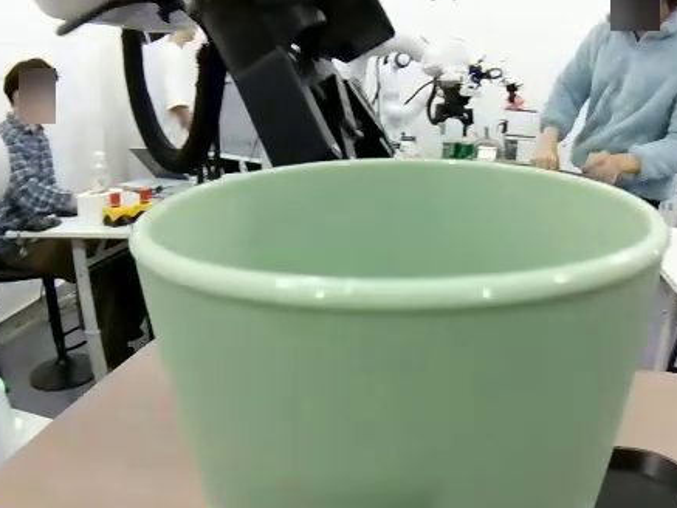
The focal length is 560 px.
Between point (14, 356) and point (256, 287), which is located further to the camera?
point (14, 356)

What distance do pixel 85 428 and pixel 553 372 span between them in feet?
1.560

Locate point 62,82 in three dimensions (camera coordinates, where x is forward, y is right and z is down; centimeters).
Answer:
(314.6, -175.0, -109.9)

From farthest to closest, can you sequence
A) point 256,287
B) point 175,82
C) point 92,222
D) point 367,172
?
point 175,82 → point 92,222 → point 367,172 → point 256,287

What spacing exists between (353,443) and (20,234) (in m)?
1.980

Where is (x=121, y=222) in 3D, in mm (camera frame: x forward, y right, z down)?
(1678, -683, -109)

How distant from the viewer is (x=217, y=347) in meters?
0.062

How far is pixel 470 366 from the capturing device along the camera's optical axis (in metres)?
0.055

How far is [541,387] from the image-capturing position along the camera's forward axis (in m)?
0.058

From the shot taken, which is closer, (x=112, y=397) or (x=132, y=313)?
(x=112, y=397)

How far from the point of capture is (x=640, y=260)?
0.193ft

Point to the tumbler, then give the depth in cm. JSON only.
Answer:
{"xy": [402, 391], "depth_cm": 5.7}

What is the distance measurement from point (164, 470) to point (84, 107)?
3557mm

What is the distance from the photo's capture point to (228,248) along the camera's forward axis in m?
0.110

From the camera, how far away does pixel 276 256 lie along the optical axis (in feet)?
0.392

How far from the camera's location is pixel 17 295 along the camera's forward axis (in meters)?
2.880

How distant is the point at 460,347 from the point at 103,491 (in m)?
0.395

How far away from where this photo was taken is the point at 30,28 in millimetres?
2784
